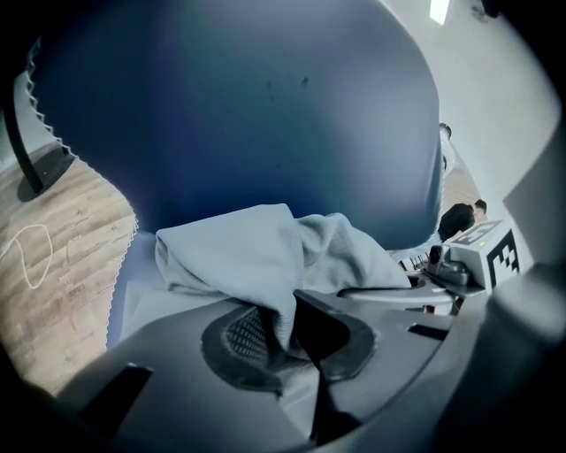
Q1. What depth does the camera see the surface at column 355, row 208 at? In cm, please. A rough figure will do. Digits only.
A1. 16

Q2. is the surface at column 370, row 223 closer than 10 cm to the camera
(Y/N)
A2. N.

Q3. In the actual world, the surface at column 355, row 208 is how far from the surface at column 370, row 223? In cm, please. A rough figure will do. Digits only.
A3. 4

